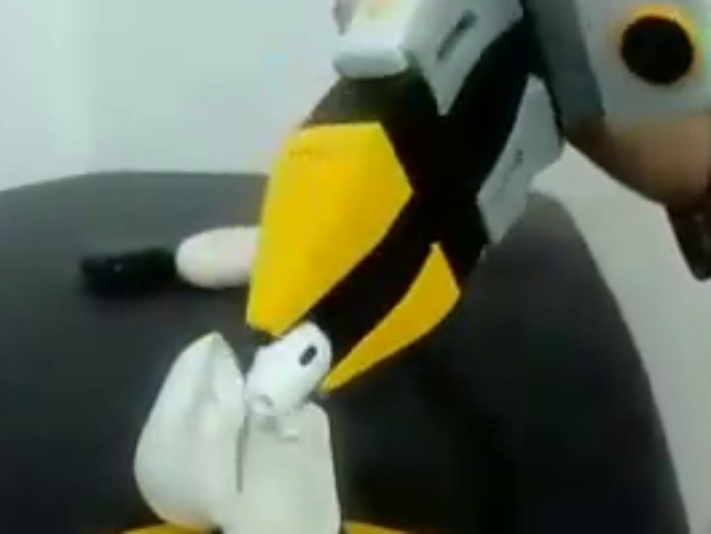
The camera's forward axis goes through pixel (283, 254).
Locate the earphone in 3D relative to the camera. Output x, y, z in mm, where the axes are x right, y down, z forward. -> 1, 22, 116
